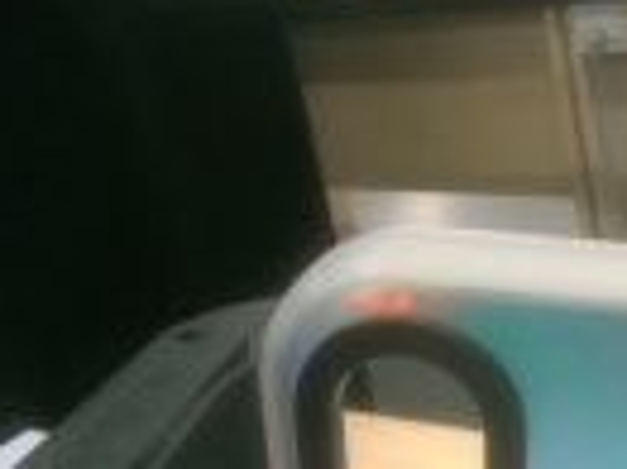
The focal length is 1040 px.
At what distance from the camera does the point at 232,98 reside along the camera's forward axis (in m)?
1.54

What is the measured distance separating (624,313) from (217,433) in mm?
35

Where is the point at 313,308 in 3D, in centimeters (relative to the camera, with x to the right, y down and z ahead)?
(0.0, 0.6, 8.1)

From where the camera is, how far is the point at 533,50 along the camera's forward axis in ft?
5.77

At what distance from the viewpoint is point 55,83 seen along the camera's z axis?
1.60 m

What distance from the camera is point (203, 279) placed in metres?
1.67

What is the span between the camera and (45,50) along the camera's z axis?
5.212ft

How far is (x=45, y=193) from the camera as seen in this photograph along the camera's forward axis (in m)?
1.59

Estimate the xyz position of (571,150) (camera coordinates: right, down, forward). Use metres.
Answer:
(0.451, -0.149, 1.791)

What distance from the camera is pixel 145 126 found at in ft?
5.21

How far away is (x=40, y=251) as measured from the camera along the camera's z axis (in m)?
1.58

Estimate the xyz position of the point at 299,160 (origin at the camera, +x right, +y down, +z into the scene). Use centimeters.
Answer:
(-1.1, -10.3, 152.5)

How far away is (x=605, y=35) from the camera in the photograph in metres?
1.66
